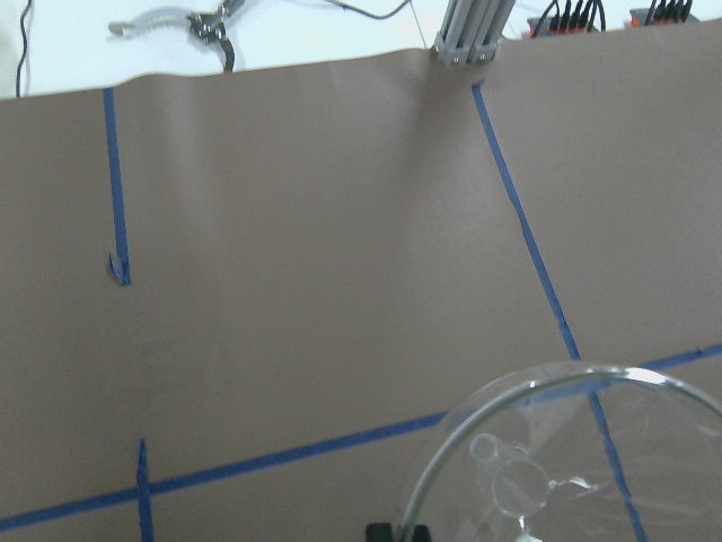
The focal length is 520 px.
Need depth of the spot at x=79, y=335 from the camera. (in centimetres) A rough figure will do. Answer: 46 cm
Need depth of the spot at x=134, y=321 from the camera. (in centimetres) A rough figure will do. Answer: 47 cm
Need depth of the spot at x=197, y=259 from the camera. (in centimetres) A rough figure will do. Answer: 49 cm
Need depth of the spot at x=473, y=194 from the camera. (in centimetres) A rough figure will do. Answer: 55 cm
